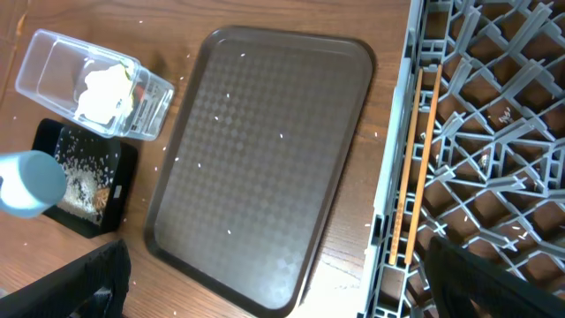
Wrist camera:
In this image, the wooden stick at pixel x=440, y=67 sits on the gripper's right.
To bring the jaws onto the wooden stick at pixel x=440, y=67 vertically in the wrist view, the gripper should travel 2.7 centimetres up.
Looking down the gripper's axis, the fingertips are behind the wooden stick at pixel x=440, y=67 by 28.8 centimetres.
